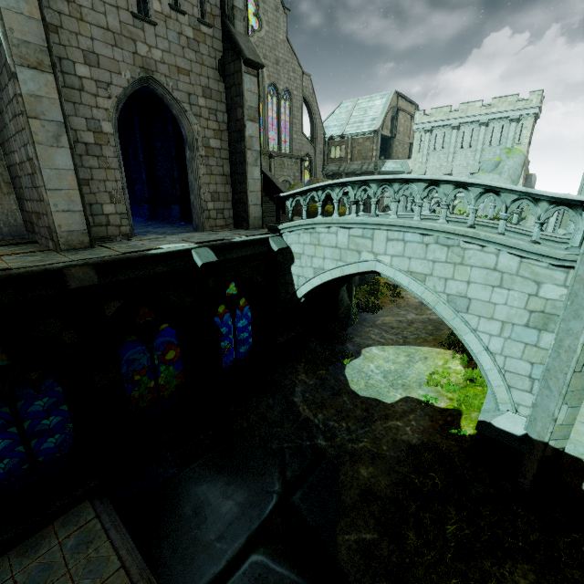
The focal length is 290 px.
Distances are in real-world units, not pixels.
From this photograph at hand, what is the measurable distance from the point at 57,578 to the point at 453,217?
14.2m

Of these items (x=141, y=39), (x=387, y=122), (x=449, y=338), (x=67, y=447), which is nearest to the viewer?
(x=67, y=447)

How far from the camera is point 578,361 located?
6125 mm

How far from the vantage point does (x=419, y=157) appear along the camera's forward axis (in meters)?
42.0

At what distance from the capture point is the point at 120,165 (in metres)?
9.37

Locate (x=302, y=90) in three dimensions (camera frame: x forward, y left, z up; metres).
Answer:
(35.53, -1.28, 24.48)

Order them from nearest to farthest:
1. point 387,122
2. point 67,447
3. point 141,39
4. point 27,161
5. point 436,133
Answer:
1. point 27,161
2. point 67,447
3. point 141,39
4. point 436,133
5. point 387,122

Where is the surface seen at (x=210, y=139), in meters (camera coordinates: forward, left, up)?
(11.37, 3.18, 5.95)

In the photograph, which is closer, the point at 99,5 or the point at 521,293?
the point at 521,293

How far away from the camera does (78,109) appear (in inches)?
323

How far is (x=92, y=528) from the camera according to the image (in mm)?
7086

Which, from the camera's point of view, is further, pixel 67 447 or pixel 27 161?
pixel 67 447

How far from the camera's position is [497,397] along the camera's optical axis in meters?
7.82

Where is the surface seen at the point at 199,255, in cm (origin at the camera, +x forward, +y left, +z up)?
(855, 271, 106)

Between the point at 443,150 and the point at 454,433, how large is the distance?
41.8 m

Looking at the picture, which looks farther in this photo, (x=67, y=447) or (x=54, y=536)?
(x=67, y=447)

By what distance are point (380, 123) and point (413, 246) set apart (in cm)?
4185

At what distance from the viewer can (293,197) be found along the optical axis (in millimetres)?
10945

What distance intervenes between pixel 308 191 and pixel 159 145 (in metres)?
10.3

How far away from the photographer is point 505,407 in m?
7.75

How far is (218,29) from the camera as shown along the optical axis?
422 inches

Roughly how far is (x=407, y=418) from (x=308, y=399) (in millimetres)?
3573

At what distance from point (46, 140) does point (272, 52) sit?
3287 centimetres
